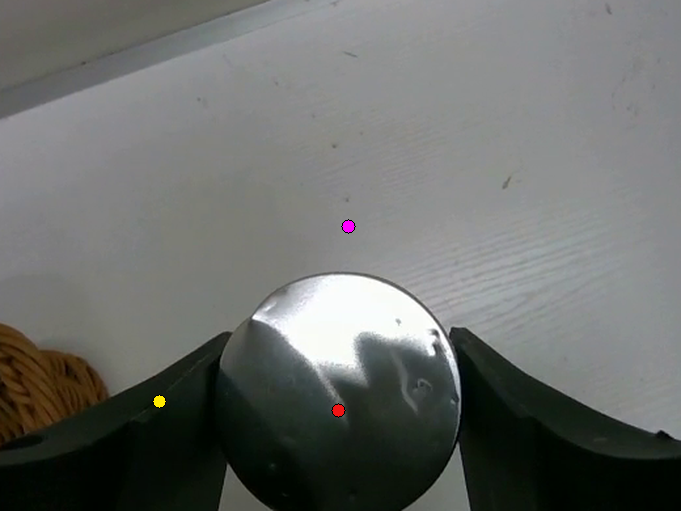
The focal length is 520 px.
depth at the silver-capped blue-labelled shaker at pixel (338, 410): 10.7 cm
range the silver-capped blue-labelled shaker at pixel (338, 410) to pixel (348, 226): 17.9 cm
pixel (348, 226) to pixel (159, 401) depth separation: 18.7 cm
